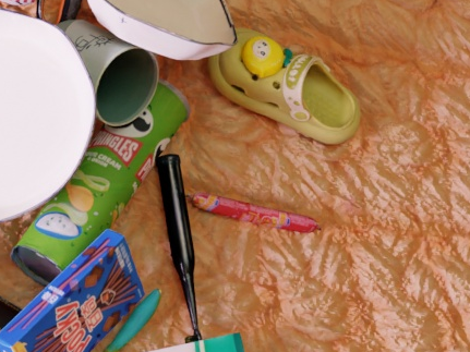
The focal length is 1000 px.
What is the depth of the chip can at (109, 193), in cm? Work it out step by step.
Edges: (172, 87), (29, 277)
Physical size parallel to the image plane ≈ 23.9 cm
Size in the image = √((172 - 29)² + (277 - 87)²) = 238 px
Depth = focal length × physical size / size in the image = 1000 × 23.9 / 238 = 100.4 cm
